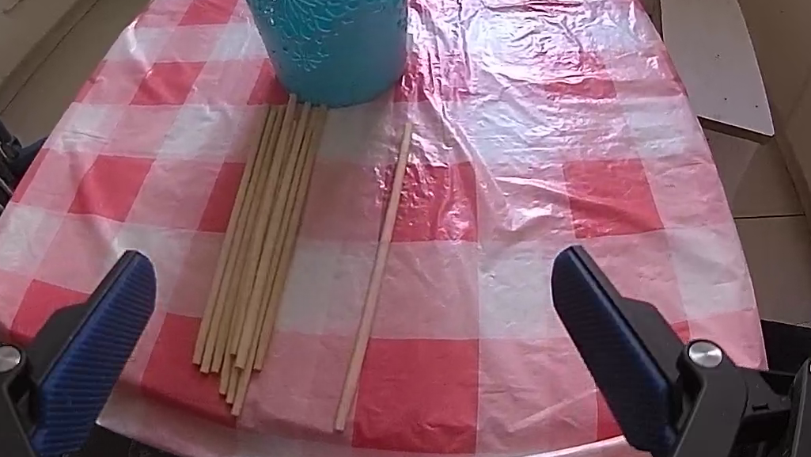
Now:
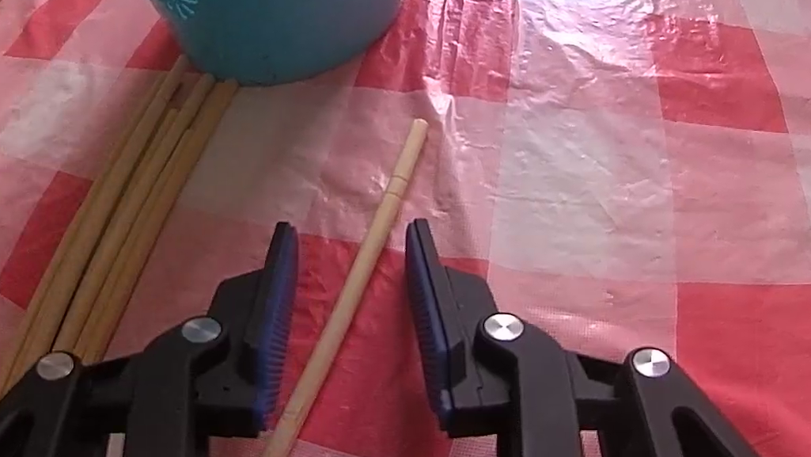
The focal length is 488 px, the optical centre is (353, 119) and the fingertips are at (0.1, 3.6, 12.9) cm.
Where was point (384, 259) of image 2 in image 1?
[429, 169]
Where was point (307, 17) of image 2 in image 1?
[371, 68]
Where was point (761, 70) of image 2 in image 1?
[603, 71]
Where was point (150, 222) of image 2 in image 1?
[303, 174]
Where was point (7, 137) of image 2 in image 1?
[167, 150]
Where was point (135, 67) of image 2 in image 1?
[255, 104]
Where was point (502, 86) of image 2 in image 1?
[466, 95]
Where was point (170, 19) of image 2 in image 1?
[292, 73]
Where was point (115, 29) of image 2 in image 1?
[227, 84]
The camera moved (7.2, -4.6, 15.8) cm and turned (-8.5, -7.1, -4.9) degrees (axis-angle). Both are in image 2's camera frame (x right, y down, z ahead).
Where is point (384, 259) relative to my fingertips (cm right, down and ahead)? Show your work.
Same point in image 1: (429, 169)
Lens distortion: small
With the camera's turn undone = (429, 169) rotated by (8.5, 7.1, 4.9) degrees = (490, 106)
Disparity in y = 106 - 259 = -153 px
Pixels from centre = 106 - 119 = -13 px
Depth = (focal length · move down - pixels from centre · move ahead) / disparity = (488 · (-4.6) - (-13) · 15.8) / (-153) = (-2244.8 - (-205.4)) / (-153) = -2039.4 / (-153) = 13.3 cm
Right of the camera = (x - centre x) · depth / focal length = (384 - 353) · 13.3 / 488 = 0.8 cm
Down from the camera = (y - centre y) · depth / focal length = (259 - 119) · 13.3 / 488 = 3.8 cm
From the fingertips = (right, down, depth) - fingertips = (0.8, 3.8, 13.3) - (0.1, 3.6, 12.9) = (0.7, 0.2, 0.4) cm
Between the fingers? yes
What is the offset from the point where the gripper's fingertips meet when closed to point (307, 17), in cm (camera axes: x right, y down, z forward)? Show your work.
Same point in image 1: (371, 68)
Lens distortion: small
With the camera's turn undone = (371, 68) rotated by (8.5, 7.1, 4.9) degrees = (441, -4)
Disparity in x = 441 - 307 = 134 px
Pixels from centre = 441 - 353 = 88 px
Depth = (focal length · move right - pixels from centre · move ahead) / disparity = (488 · 7.2 - 88 · 15.8) / 134 = (3513.6 - 1390.4) / 134 = 2123.2 / 134 = 15.8 cm
Right of the camera = (x - centre x) · depth / focal length = (307 - 353) · 15.8 / 488 = -1.5 cm
Down from the camera = (y - centre y) · depth / focal length = (17 - 119) · 15.8 / 488 = -3.3 cm
From the fingertips = (right, down, depth) - fingertips = (-1.5, -3.3, 15.8) - (0.1, 3.6, 12.9) = (-1.6, -6.9, 2.9) cm
Between the fingers? no
